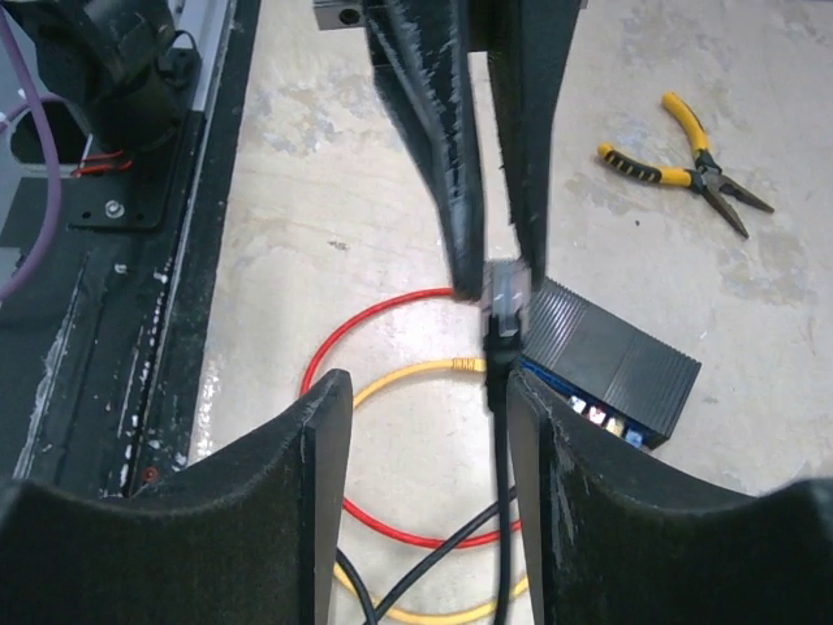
Seen from the wrist camera, if a straight sideways move brings the gripper against the switch, which side of the switch, right or left, stays untouched? -> right
Suppose two grippers wait at opposite side edges of the image. Which one, left or right, has the longer reach to the switch? -> left
Suppose a depth-based mist overlay is applied to the picture. Which of the plug or the switch would be hidden more by the mist? -> the switch
